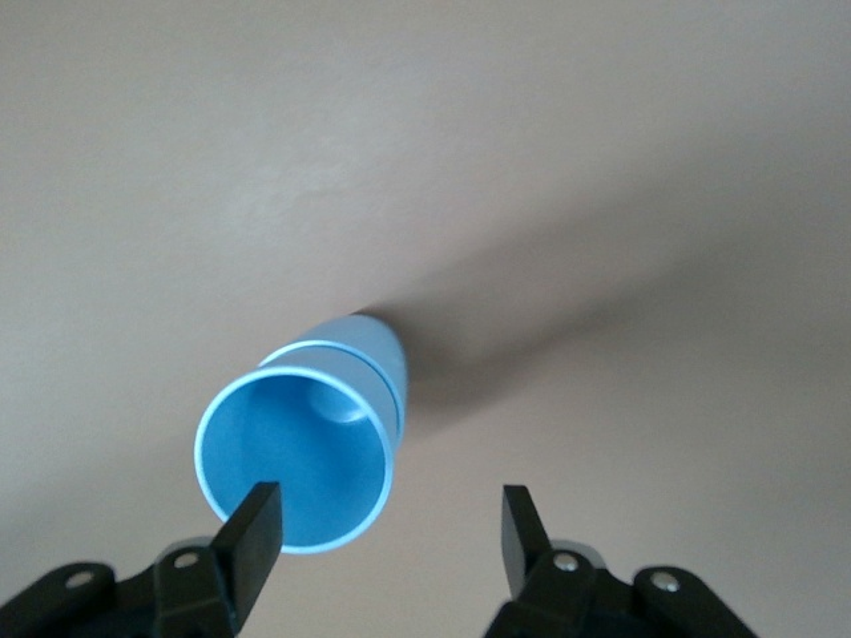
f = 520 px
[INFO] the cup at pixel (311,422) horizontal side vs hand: left
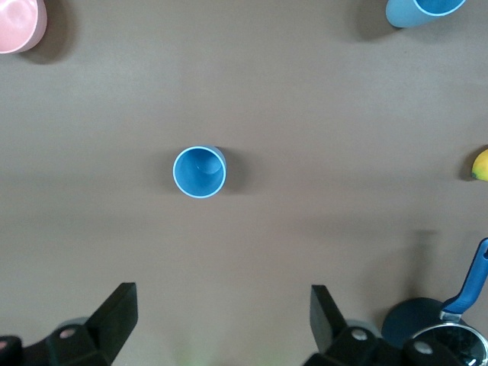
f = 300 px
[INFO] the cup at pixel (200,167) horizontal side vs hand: left
